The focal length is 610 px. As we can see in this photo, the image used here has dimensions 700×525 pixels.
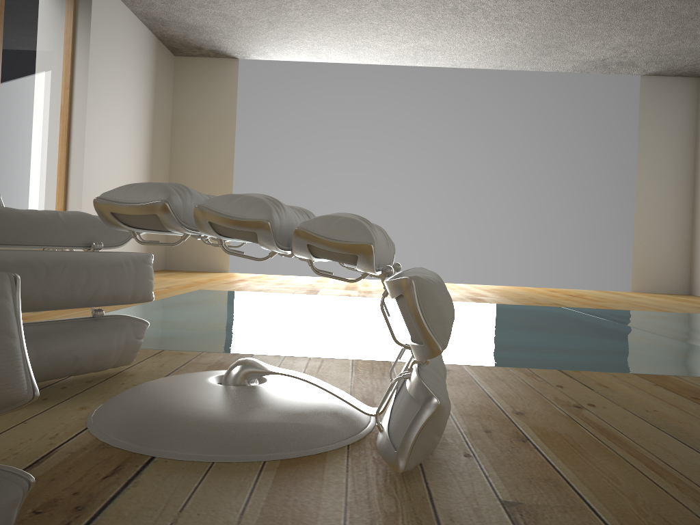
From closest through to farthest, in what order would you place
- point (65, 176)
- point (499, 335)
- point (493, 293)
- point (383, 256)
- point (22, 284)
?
point (383, 256)
point (22, 284)
point (499, 335)
point (65, 176)
point (493, 293)

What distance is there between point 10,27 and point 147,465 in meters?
4.07

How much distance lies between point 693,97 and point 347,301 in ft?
17.4

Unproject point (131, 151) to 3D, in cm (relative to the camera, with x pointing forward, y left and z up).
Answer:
(579, 209, 89)

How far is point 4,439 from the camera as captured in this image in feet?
3.23

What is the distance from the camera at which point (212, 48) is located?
6.62 m

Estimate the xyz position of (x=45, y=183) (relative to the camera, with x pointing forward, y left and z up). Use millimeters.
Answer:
(4543, 2283, 456)

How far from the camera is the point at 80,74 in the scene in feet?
15.9

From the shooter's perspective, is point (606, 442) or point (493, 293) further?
point (493, 293)

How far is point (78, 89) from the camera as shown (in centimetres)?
483

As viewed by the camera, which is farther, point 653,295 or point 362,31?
point 653,295

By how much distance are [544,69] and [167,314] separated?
5536 mm

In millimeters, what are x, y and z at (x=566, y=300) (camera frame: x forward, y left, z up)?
(4941, -1764, -458)

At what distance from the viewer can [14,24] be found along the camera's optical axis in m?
4.05

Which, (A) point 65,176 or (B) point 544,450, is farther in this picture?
(A) point 65,176

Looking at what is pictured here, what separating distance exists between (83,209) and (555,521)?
188 inches

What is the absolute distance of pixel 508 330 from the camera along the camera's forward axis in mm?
2747

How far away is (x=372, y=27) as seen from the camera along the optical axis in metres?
5.76

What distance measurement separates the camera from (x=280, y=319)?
108 inches

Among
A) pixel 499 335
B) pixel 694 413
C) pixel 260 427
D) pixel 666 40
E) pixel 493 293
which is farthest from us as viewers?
pixel 666 40

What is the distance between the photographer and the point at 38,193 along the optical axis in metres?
4.46

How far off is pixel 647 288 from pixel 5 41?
6549mm

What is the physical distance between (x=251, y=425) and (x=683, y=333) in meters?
2.67
